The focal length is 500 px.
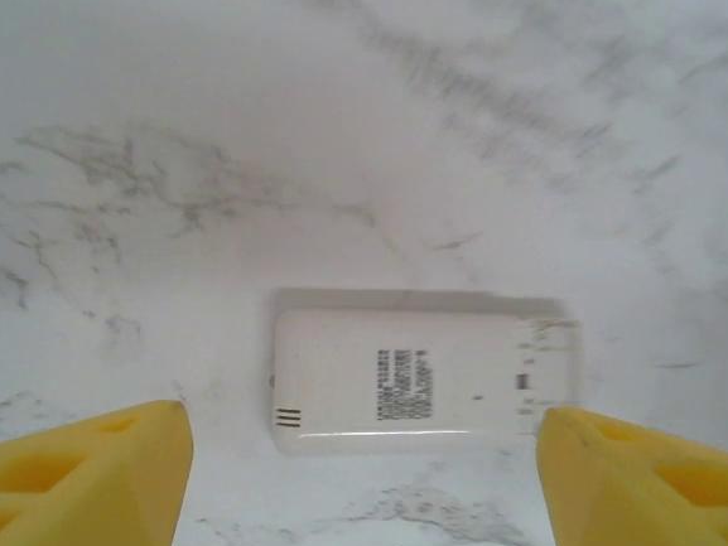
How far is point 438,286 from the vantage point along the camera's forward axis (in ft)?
0.682

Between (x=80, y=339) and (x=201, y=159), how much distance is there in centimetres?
7.9

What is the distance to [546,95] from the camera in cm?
23.0

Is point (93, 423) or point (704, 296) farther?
point (704, 296)

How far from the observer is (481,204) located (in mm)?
216

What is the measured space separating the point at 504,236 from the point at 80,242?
169 millimetres

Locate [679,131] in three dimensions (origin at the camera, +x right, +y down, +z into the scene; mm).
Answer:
(159, -71, 248)

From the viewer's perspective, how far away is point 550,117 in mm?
230

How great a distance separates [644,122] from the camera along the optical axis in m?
0.243

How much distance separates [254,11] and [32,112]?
0.303 ft

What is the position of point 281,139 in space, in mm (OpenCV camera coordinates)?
(-33, -53, 198)

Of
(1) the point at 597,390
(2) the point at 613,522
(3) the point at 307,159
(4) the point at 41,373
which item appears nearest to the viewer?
(2) the point at 613,522

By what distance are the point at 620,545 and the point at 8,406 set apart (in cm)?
18.5

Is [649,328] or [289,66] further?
[649,328]

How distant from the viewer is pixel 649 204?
0.238 metres

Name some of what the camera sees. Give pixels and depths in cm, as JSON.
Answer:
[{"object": "remote control", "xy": [394, 382], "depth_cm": 18.1}]

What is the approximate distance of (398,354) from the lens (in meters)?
0.183

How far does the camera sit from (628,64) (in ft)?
0.800
